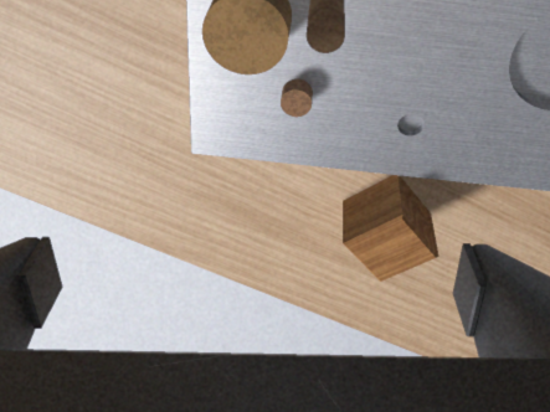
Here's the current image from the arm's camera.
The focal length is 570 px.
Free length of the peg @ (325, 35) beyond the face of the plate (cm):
4.8
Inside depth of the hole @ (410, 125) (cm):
0.4
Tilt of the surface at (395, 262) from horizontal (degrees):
0
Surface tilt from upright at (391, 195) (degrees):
0
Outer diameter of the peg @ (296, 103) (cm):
1.1
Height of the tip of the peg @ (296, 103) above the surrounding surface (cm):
0.8
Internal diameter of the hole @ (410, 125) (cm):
1.0
